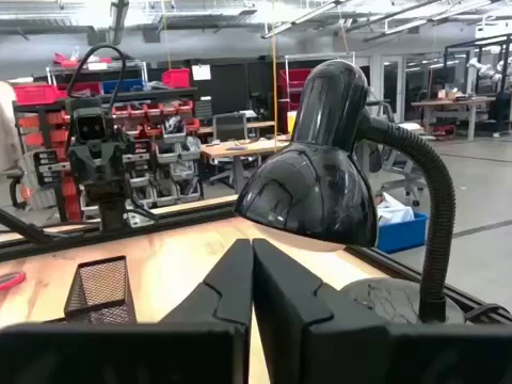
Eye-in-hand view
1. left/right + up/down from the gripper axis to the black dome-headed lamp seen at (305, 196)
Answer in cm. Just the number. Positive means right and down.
(5.5, 3.6)
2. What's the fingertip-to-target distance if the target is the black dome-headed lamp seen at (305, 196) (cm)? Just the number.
15.8
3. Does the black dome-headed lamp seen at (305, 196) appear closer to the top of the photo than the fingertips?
yes
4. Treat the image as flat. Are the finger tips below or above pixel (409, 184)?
below
